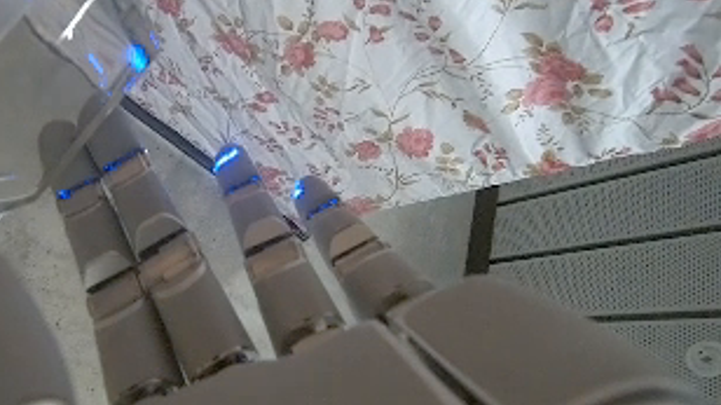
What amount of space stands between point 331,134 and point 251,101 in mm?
144

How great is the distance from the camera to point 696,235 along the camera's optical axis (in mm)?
1521

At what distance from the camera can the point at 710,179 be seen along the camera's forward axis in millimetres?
1563

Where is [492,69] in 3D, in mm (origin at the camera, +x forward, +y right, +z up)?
(725, 149, 149)

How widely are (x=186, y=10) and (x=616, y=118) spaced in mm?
569

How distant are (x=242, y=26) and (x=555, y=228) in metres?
1.267

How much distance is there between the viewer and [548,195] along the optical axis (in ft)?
5.933

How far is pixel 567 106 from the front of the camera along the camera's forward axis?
754 mm

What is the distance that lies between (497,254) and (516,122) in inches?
41.98

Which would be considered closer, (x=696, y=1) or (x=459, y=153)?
(x=696, y=1)

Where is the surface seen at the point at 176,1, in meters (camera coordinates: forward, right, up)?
(0.726, -0.265, 0.267)

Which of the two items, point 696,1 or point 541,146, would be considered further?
point 541,146

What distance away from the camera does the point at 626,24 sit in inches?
24.77

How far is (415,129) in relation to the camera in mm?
856

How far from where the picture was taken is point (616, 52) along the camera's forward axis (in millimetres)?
661

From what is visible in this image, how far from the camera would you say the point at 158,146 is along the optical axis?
1071 millimetres

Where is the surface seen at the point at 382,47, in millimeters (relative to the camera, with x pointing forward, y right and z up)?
(737, 19, 186)

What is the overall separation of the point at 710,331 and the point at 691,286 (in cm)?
10.5

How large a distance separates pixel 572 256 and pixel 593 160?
0.904 m

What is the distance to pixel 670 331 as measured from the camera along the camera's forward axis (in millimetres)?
1446
